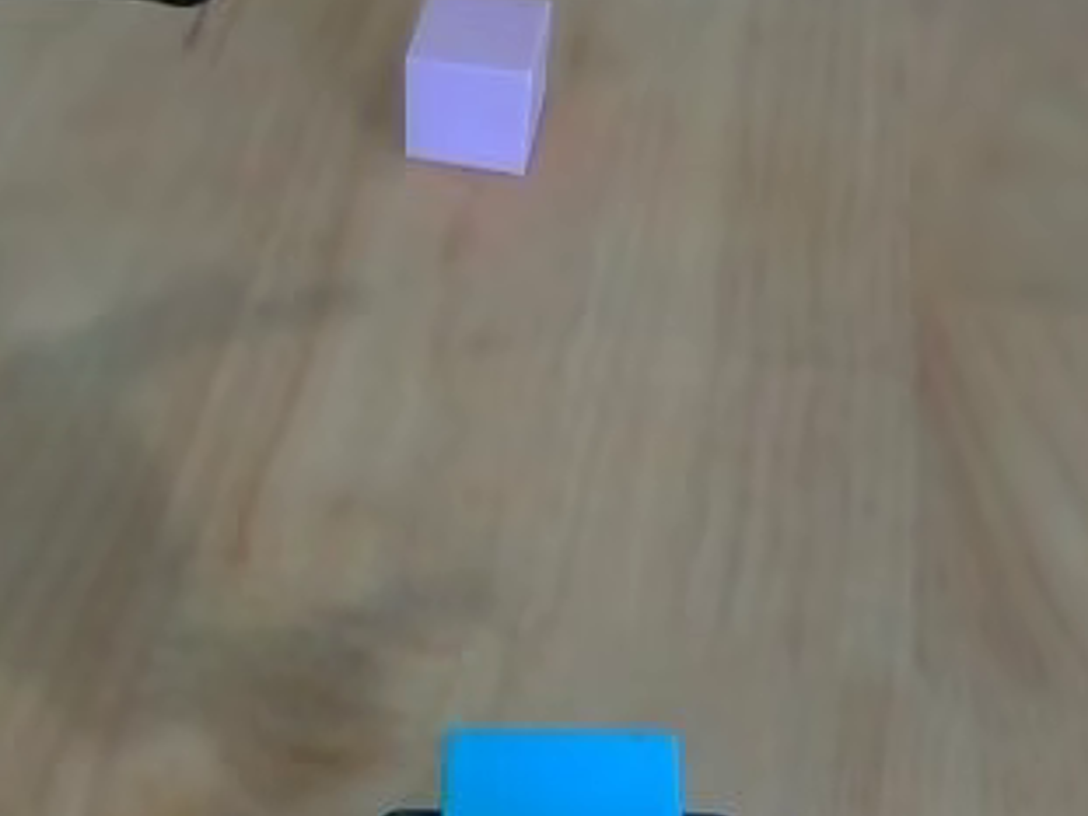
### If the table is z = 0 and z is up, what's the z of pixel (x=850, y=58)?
Approx. 0.0 cm.

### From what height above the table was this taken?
Approx. 23.2 cm.

